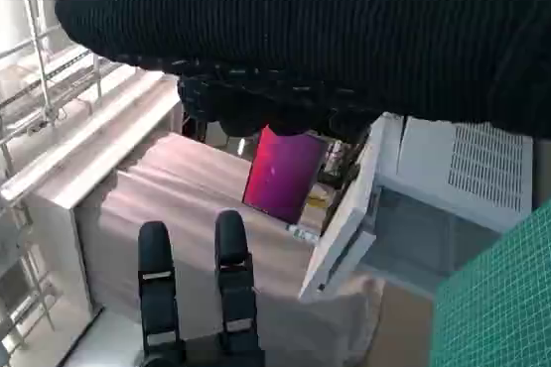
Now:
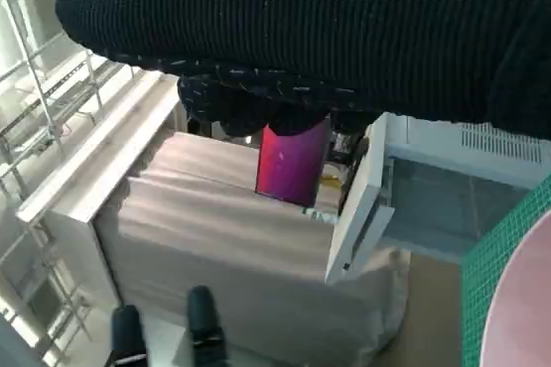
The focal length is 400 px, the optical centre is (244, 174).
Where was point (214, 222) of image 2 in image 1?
[196, 227]
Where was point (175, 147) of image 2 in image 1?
[167, 147]
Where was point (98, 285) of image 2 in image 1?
[70, 274]
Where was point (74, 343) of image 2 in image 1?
[36, 331]
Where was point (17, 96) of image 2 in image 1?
[18, 74]
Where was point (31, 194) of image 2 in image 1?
[16, 173]
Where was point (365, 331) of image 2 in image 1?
[330, 355]
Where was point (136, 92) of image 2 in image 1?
[137, 88]
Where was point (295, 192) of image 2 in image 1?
[281, 208]
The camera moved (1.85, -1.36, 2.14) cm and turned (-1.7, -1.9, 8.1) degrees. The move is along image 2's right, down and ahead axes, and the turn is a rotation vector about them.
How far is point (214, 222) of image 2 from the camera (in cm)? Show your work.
Match in image 1: (196, 227)
Lens distortion: small
Corrected for the turn = (196, 227) rotated by (1.7, 1.9, -8.1) degrees = (217, 220)
Disparity in x = 217 - 214 = 3 px, too small to triangulate
Depth by eye ≈ 330.1 cm
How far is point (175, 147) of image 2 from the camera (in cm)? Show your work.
Match in image 1: (167, 147)
Lens distortion: small
Corrected for the turn = (167, 147) rotated by (1.7, 1.9, -8.1) degrees = (177, 145)
Disparity in x = 177 - 175 = 2 px, too small to triangulate
Depth by eye ≈ 390.5 cm
